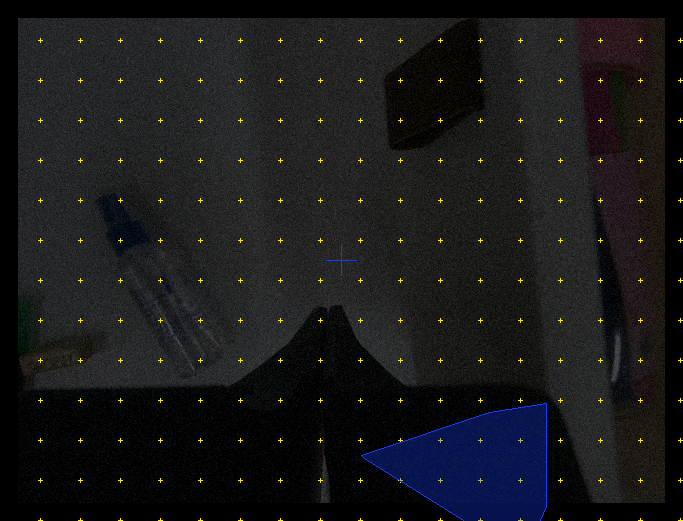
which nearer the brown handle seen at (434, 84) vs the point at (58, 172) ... brown handle seen at (434, 84)
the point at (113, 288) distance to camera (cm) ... 27.0
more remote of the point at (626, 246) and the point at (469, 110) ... point at (626, 246)
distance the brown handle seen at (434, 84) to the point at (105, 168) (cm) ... 25.2
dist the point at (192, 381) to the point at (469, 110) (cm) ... 26.2
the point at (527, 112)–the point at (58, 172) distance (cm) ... 29.5
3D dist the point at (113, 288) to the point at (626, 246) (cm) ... 28.6
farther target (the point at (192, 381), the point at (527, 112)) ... point at (192, 381)
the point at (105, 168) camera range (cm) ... 26.8
